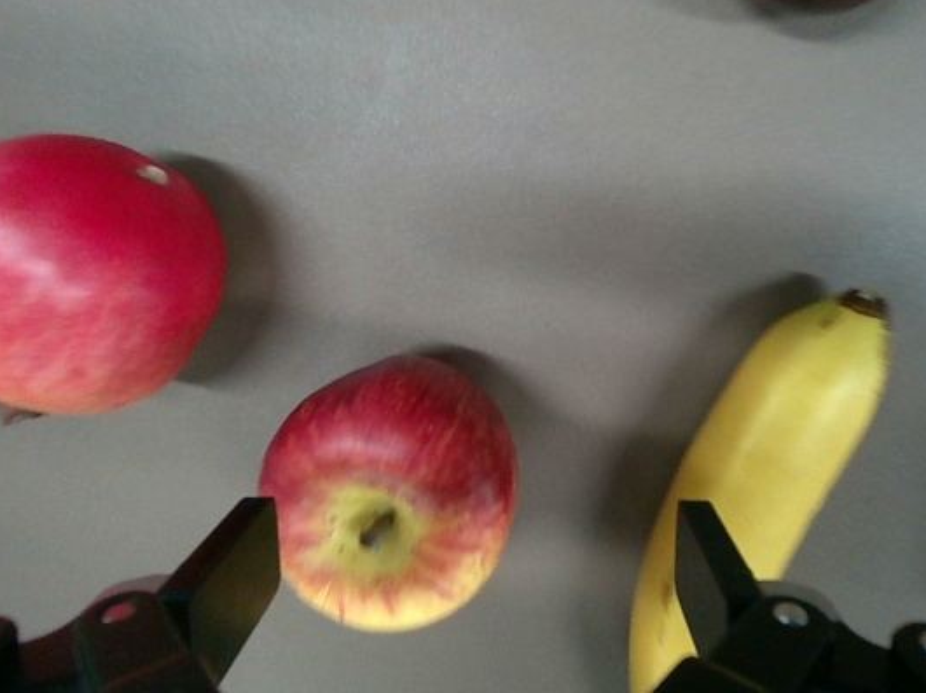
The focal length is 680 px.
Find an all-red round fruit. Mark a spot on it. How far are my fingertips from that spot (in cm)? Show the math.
Where the fingertips would meet: at (476, 537), depth ≈ 16.4 cm
All-red round fruit: at (77, 276), depth ≈ 16.4 cm
Ahead = object depth - fingertip depth = 16.4 - 16.4 = 0.0 cm
Right of the fingertips ≈ -9.8 cm
Down from the fingertips ≈ -6.3 cm
Distance = √(ahead² + right² + down²) = √(0.0² + (-9.8)² + (-6.3)²) = 11.7 cm
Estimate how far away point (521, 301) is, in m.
0.226
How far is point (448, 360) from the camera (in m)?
0.232
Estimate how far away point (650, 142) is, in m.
0.214
